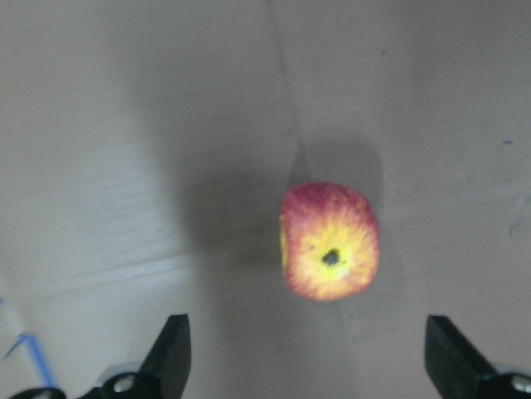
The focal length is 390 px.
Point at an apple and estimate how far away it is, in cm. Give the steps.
Position in the image: (328, 224)
Endpoints: (329, 183), (329, 300)
Size in pixels = 300 - 183 = 117 px
Physical size ≈ 6.5 cm
Distance = focal length × physical size / size in pixels = 390 × 6.5 / 117 = 21.7 cm
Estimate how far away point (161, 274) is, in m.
0.276
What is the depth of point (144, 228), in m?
0.267
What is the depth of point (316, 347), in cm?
29.3
